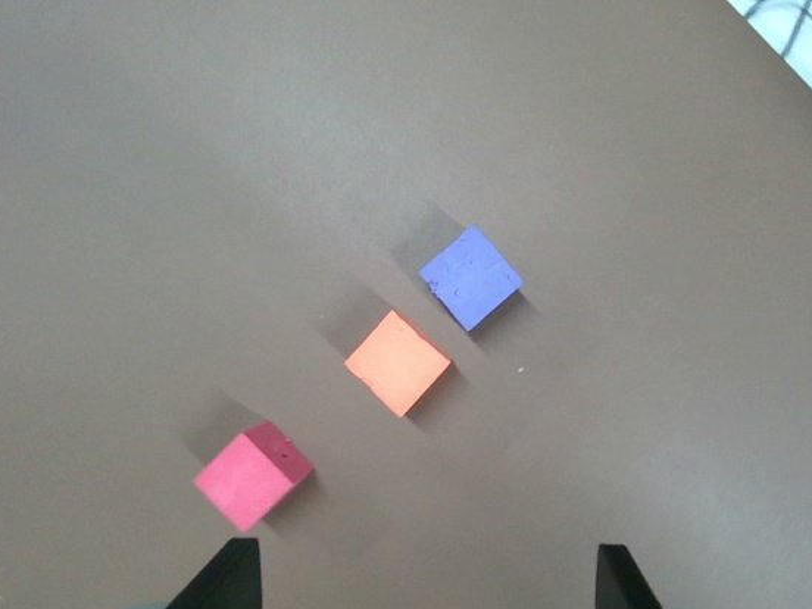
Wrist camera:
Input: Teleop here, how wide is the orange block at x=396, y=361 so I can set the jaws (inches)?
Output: 2.4 inches
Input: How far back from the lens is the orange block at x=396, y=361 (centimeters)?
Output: That's 45.3 centimeters.
